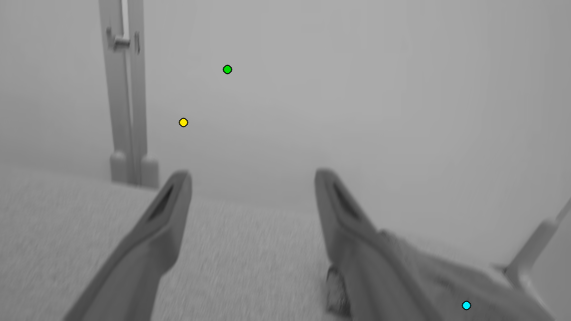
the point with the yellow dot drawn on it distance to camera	632 mm
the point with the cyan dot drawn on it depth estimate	267 mm
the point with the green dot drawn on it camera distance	583 mm
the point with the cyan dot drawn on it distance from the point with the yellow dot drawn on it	547 mm
